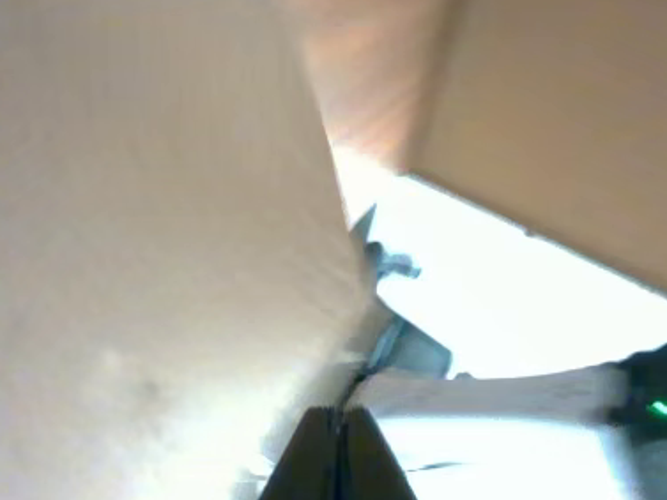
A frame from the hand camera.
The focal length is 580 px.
Operator: How much is the distance from the surface at 526,223 to the surface at 609,4?
(1) 72.8 centimetres
(2) 15.3 centimetres
(3) 33.4 centimetres
Robot: 3
Operator: In this picture, how far from the camera is the surface at 423,112?
(1) 114.2 centimetres
(2) 31.3 centimetres
(3) 48.2 centimetres
(4) 74.2 centimetres
Robot: 4
Operator: How far do you reckon the surface at 322,2 is from the surface at 614,4?
(1) 49.5 centimetres
(2) 23.0 centimetres
Robot: 1
Operator: Which has more distance from the camera: the surface at 322,2 or the surface at 614,4?
(1) the surface at 322,2
(2) the surface at 614,4
Robot: 2
